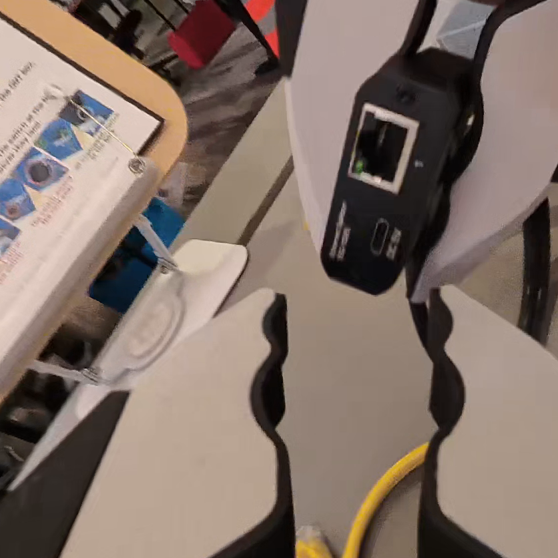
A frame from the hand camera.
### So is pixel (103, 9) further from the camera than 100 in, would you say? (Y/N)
Y

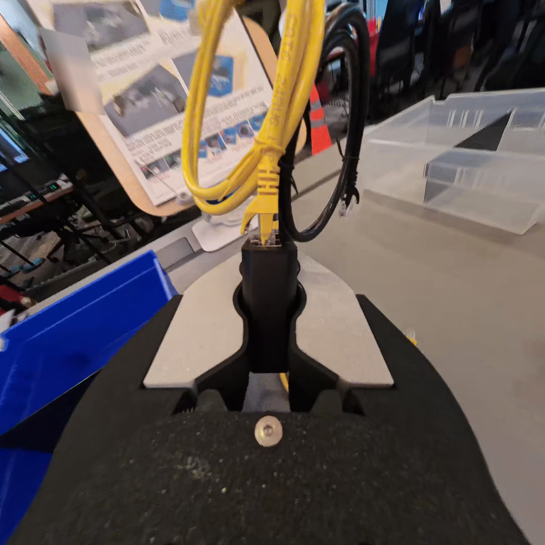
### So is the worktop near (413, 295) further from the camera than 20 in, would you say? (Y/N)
N

